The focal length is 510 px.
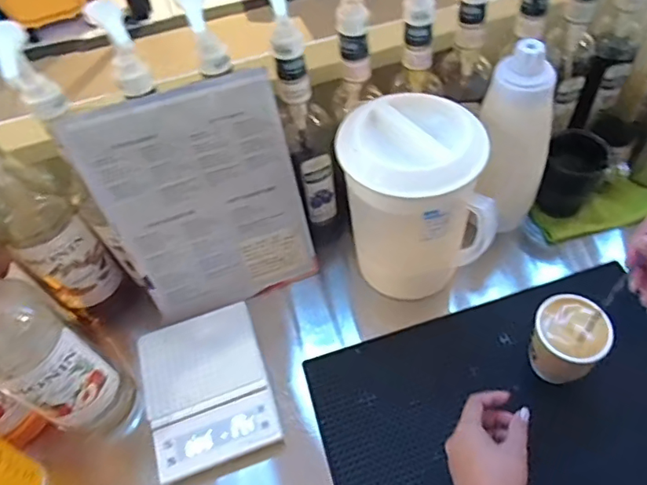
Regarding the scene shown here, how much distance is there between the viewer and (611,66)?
67.9 cm

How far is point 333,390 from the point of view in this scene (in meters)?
0.620

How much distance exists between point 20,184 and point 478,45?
52.7cm

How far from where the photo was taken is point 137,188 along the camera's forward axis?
56.8 centimetres

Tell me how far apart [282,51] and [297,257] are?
0.884ft

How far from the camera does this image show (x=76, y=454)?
654 mm

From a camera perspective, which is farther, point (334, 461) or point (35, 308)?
point (334, 461)

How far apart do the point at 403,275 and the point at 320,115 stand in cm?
21.4

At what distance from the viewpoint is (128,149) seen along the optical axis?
54.0cm

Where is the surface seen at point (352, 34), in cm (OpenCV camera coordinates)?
(3.2, -22.1, 54.7)

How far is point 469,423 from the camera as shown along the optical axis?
47.8 cm

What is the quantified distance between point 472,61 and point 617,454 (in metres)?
0.492

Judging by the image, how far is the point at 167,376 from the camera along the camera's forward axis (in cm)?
61.8

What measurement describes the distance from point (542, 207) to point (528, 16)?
27.2cm

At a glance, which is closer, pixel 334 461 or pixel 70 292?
pixel 334 461

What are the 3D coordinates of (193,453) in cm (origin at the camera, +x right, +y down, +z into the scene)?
(-13.8, 22.8, 57.7)

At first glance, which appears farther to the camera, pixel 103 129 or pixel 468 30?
pixel 468 30

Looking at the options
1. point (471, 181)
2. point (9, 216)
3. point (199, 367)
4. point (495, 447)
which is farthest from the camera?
point (199, 367)

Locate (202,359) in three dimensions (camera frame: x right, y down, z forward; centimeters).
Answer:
(-14.2, 13.9, 63.3)

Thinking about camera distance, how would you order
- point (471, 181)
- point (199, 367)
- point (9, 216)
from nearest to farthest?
1. point (471, 181)
2. point (9, 216)
3. point (199, 367)

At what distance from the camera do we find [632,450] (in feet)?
1.778

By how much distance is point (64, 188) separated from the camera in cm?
59.5

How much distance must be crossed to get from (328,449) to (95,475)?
0.980ft
